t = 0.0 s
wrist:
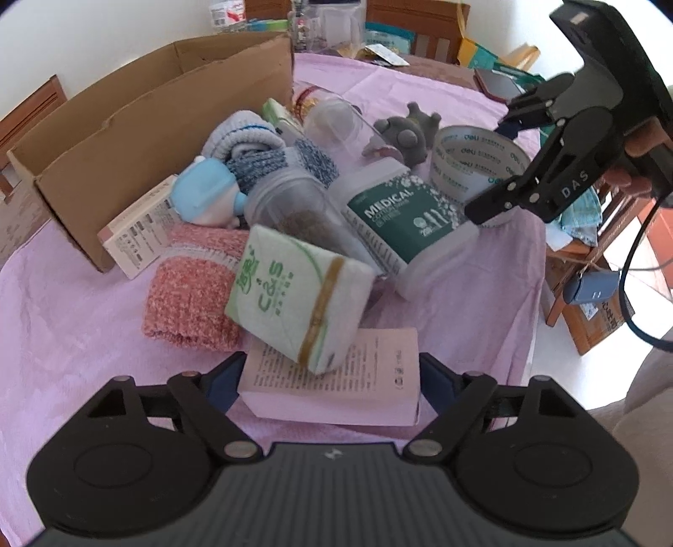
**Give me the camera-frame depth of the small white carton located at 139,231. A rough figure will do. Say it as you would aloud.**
Nineteen centimetres.

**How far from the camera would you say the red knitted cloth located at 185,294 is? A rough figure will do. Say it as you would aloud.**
Sixteen centimetres.

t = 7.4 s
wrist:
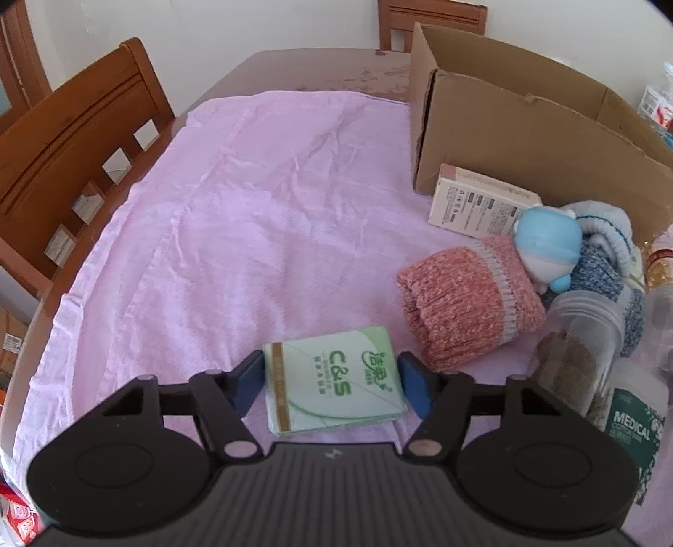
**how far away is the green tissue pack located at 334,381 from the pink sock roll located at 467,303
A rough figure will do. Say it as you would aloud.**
Eight centimetres.

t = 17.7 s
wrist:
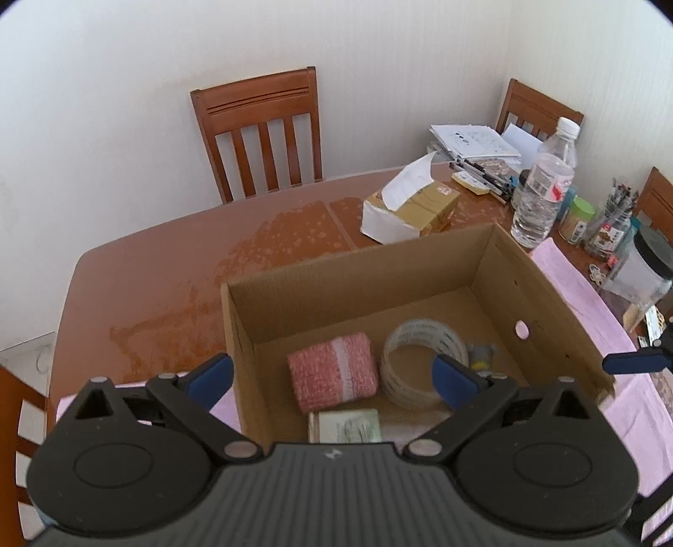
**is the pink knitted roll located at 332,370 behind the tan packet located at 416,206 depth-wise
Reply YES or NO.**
NO.

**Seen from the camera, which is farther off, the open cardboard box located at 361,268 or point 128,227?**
Point 128,227.

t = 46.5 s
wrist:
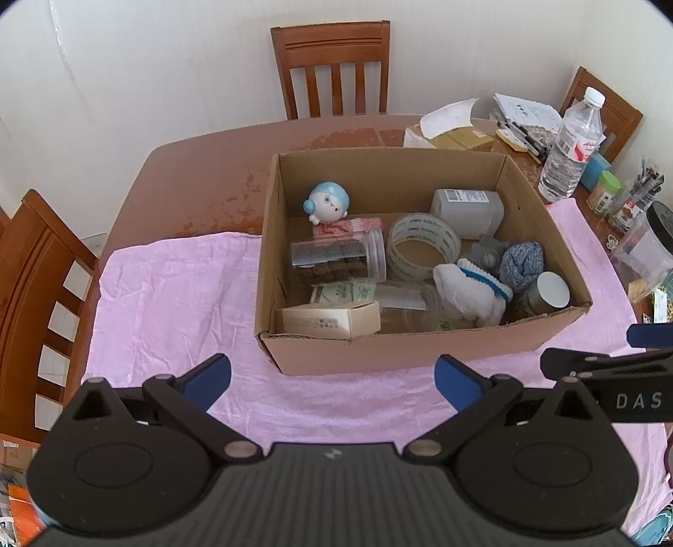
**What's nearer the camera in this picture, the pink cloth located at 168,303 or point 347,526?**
Point 347,526.

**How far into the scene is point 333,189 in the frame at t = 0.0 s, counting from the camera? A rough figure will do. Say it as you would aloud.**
Nineteen centimetres.

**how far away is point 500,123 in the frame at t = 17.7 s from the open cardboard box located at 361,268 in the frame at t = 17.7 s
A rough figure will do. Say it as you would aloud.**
One hundred twenty-eight centimetres.

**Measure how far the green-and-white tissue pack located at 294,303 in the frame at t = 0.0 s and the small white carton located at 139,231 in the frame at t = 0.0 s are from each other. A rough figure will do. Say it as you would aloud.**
Fifteen centimetres.

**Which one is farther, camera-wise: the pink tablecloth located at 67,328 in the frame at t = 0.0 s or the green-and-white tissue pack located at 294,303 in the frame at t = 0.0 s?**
The pink tablecloth.

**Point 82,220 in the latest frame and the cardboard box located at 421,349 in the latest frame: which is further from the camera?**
Point 82,220 in the latest frame.

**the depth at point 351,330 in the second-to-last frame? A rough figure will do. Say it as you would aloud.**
Thirty-four centimetres.

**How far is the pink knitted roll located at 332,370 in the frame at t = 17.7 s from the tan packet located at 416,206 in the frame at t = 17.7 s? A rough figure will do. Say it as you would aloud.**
Twenty-five centimetres.

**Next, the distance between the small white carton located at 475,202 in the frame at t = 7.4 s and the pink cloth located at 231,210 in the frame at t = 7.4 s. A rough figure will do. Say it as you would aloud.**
Eighteen centimetres.

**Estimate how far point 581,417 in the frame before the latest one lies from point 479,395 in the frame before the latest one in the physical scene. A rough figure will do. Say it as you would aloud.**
Three centimetres.

